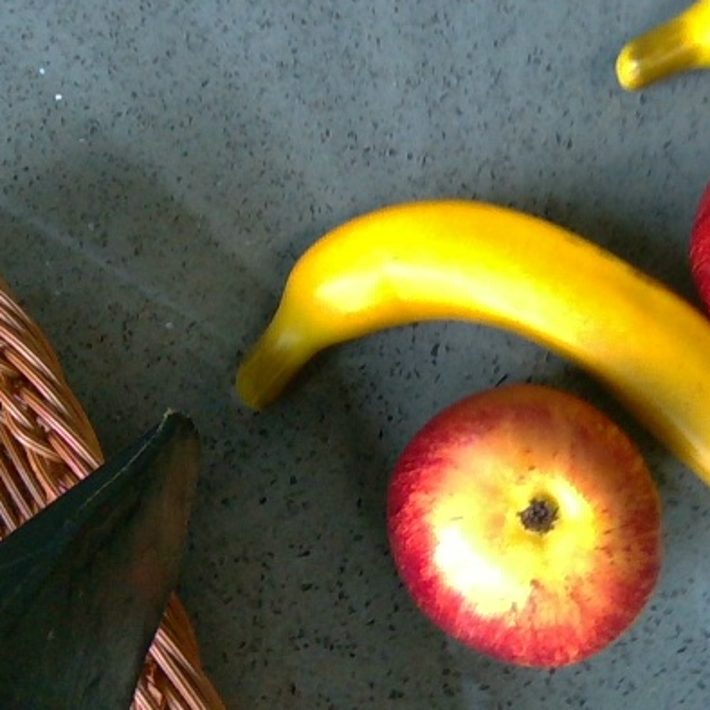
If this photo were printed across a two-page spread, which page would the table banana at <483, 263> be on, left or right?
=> right
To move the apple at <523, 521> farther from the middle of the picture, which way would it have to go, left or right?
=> right
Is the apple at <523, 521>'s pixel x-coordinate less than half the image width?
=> no
